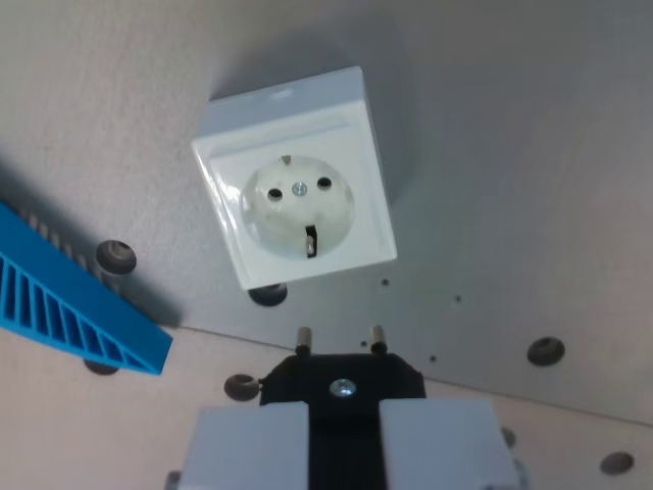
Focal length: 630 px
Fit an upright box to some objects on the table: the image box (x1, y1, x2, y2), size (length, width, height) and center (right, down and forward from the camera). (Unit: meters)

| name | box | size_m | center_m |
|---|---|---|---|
| white power socket | [193, 67, 397, 290] | [0.060, 0.057, 0.050] | [-0.009, -0.026, 0.236] |

